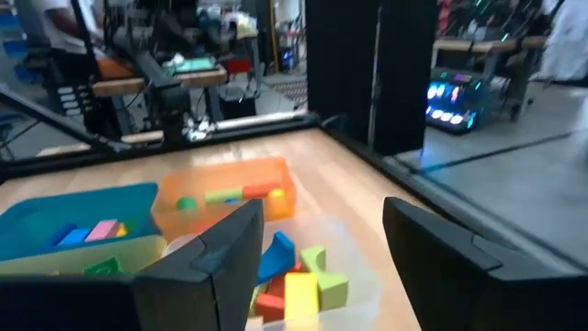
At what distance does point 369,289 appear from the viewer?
0.265m

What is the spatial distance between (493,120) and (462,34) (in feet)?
3.692

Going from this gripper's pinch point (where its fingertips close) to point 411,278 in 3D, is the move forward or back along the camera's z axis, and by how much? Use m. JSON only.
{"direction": "back", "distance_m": 0.022}

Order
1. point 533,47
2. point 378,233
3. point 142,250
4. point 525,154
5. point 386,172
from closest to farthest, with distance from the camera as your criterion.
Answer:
1. point 142,250
2. point 378,233
3. point 386,172
4. point 525,154
5. point 533,47

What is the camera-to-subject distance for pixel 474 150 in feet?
9.429

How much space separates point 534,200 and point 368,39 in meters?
1.629

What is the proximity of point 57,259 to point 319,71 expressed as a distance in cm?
209.8

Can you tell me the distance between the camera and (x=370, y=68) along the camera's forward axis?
229.3cm

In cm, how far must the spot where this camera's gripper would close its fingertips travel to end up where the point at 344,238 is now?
23.3

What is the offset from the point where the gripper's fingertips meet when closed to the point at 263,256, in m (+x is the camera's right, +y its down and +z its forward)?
(-0.046, 0.079, 0.217)

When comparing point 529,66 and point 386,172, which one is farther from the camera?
point 529,66

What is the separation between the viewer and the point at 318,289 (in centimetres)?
29.6

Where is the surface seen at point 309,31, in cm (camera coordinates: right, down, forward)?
(9.2, -93.5, 206.4)

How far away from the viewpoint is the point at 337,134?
0.747 meters

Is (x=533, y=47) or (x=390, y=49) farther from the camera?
(x=533, y=47)

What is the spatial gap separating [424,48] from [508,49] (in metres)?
1.424

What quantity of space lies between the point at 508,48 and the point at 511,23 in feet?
1.110

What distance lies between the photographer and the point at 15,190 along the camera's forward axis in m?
0.602

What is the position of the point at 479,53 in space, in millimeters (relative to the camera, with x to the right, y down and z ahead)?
(1874, -1157, 3031)

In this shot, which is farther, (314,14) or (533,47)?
(533,47)

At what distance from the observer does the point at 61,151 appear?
778 mm

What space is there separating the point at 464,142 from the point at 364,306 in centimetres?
332.2

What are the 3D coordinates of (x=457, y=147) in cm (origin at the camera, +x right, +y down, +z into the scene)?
(161.7, -19.3, 296.8)

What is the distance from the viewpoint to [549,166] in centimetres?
249.5

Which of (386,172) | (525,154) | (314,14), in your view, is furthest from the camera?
(525,154)

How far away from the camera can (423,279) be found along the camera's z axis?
0.264 ft

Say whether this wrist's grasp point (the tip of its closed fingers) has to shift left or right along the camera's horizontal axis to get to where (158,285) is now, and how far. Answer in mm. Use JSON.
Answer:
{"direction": "left", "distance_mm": 29}
